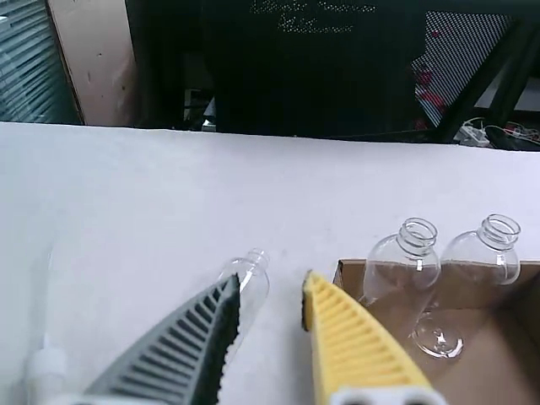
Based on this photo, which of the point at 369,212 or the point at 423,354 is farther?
the point at 369,212

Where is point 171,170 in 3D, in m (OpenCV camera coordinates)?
(-0.110, -0.036, 0.420)

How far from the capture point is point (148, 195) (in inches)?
15.32

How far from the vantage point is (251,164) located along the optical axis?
42.6 cm

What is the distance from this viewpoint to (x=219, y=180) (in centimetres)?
40.6

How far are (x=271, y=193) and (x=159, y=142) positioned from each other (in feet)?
0.552

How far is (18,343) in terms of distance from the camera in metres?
0.268

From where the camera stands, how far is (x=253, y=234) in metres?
0.345

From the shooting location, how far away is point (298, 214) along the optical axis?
365 mm

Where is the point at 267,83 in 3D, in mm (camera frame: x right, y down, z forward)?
(-7, -175, 558)

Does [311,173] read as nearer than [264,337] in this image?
No

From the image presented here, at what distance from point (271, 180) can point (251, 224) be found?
0.229ft

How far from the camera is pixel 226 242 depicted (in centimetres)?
34.0

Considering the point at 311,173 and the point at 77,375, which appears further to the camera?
the point at 311,173

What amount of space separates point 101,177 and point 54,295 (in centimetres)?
15.1

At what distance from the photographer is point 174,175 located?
41.3cm

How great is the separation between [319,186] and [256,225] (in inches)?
3.35

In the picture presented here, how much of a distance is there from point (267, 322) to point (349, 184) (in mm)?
179

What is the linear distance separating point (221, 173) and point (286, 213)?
0.095m

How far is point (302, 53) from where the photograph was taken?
1.722 ft

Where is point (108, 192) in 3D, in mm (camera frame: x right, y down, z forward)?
(-168, -11, 392)
